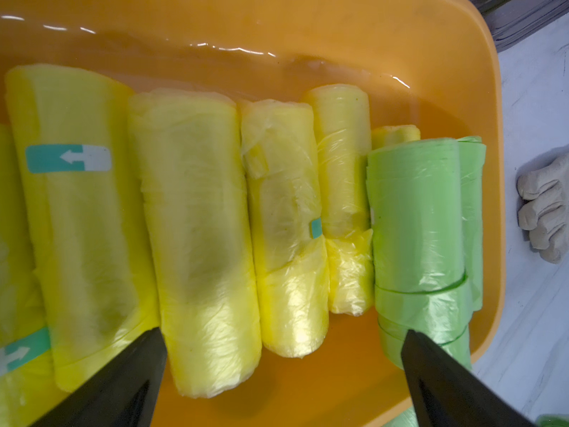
The camera is separated from the spot at (73, 83) by 9.8 cm.
The scene depth at the spot at (540, 54) is 33.5 cm.
The scene depth at the spot at (528, 120) is 32.8 cm.
The distance from the camera to the spot at (458, 65) is 18.4 cm.
The vector from the spot at (540, 54) to the spot at (458, 65) has a length of 30.5 cm.
The distance separating the spot at (246, 253) and the spot at (44, 337) is roughly 9.2 cm.
The spot at (246, 253) sits deeper in the scene than the spot at (157, 377), by 3.0 cm.
The distance from the spot at (157, 377) to the spot at (528, 120) is 50.1 cm.
